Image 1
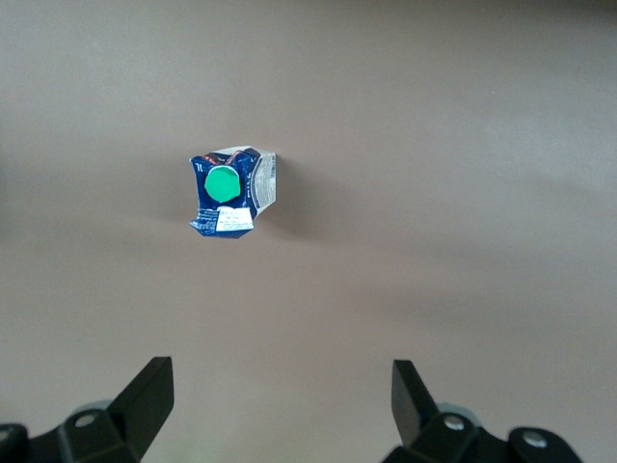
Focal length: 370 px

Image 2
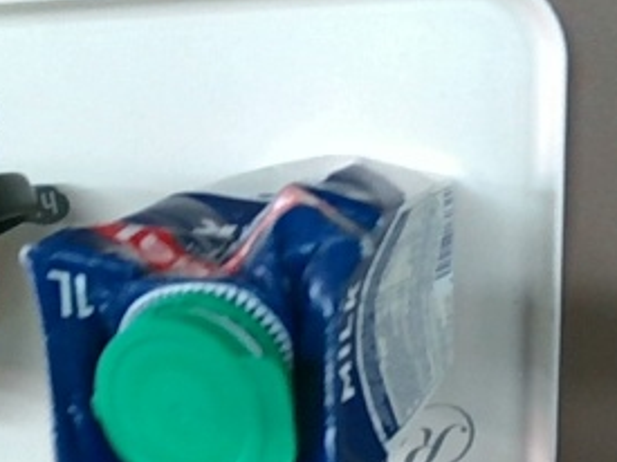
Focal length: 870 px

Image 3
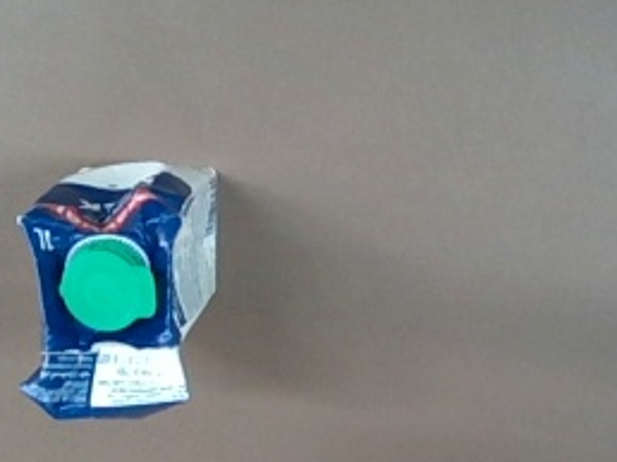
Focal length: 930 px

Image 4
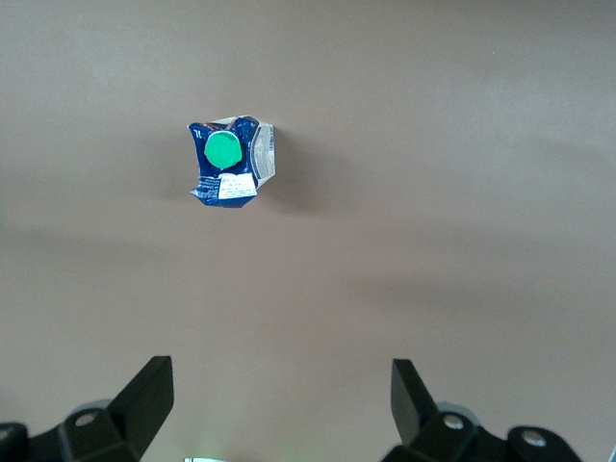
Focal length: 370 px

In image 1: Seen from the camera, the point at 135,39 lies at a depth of 50 cm.
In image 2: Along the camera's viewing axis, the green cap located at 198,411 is 13 cm out.
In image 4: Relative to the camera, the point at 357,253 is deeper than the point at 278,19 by 8 cm.
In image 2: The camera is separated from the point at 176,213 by 19 cm.
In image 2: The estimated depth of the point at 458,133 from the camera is 31 cm.
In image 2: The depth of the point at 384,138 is 32 cm.
